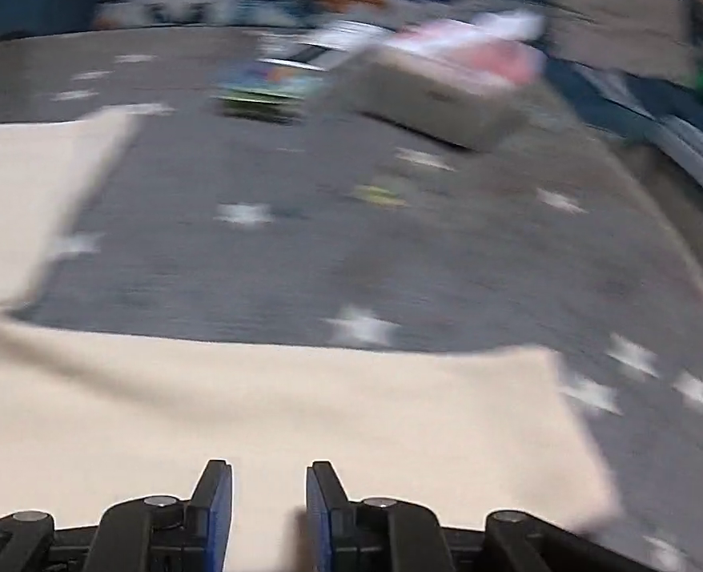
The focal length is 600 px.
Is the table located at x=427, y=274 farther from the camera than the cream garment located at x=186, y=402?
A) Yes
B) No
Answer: A
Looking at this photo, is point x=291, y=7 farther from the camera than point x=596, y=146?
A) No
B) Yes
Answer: B
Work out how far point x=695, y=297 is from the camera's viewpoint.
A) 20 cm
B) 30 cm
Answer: B
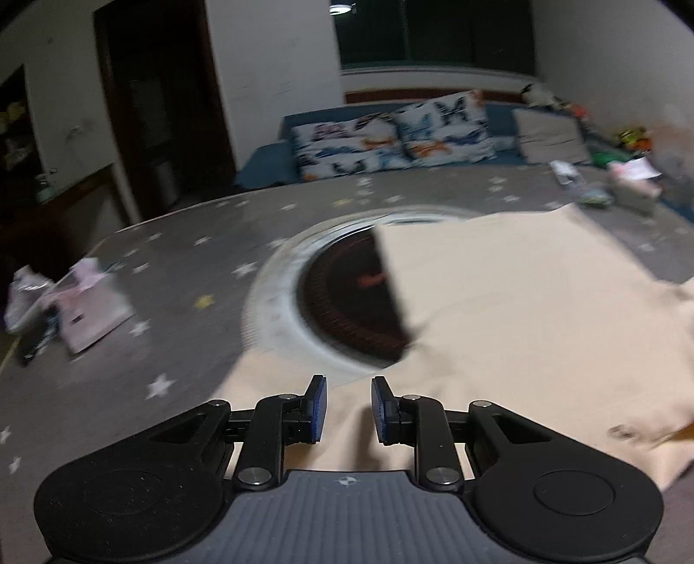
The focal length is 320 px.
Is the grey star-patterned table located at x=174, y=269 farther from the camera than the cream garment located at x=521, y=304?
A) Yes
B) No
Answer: A
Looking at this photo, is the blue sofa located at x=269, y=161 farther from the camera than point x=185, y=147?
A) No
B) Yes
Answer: A
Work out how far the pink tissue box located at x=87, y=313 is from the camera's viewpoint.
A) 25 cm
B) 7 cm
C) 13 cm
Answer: A
